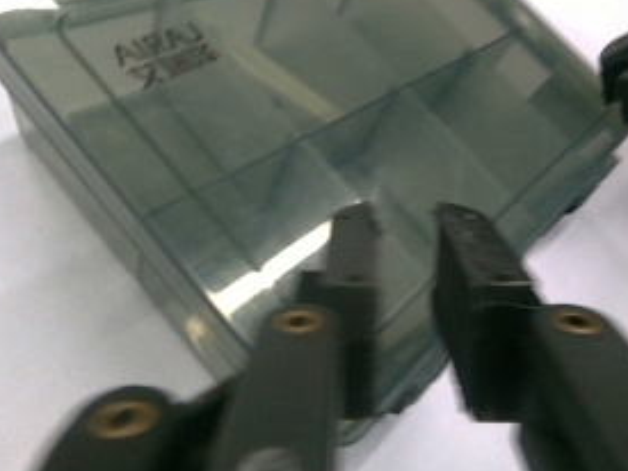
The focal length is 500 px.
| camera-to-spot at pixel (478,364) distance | 8 centimetres |
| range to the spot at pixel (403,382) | 10 centimetres |
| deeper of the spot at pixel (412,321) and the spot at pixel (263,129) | the spot at pixel (263,129) |
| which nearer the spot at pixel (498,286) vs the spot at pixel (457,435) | the spot at pixel (498,286) |
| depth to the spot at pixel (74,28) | 14 centimetres |
